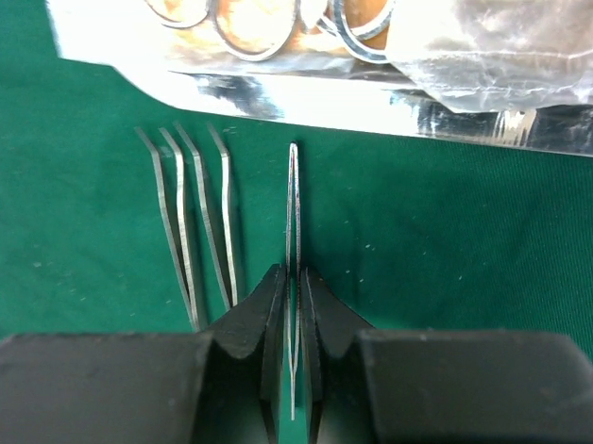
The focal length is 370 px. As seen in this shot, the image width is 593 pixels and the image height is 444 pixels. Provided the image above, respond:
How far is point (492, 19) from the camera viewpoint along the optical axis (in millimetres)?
80

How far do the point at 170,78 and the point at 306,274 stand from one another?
8.0cm

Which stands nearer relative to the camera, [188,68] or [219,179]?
[188,68]

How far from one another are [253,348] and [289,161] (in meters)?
0.073

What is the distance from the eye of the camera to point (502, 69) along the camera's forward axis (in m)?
0.085

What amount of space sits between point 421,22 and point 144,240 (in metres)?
0.143

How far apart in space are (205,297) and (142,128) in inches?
3.16

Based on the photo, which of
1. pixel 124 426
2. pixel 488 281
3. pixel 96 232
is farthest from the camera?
pixel 96 232

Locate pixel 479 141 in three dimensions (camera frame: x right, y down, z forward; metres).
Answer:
(0.048, -0.021, 0.097)

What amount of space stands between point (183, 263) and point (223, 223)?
3.4 centimetres

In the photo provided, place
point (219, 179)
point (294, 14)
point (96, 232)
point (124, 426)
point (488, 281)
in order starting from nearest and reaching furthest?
point (124, 426) → point (294, 14) → point (488, 281) → point (219, 179) → point (96, 232)

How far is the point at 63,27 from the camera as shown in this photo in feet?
0.394

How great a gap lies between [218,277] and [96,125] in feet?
0.265

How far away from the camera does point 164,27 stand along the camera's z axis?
11.3 centimetres

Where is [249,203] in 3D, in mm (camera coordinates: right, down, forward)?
(-18, -7, 140)

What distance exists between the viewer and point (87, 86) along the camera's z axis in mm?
144

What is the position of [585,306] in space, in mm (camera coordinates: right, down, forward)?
(88, 26, 112)

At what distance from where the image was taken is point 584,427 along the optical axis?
28mm

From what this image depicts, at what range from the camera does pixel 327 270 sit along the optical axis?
0.142 m

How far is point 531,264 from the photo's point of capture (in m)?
0.112

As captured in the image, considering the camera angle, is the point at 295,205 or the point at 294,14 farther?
the point at 295,205

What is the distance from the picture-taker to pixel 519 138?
0.093m

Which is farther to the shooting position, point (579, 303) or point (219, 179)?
point (219, 179)
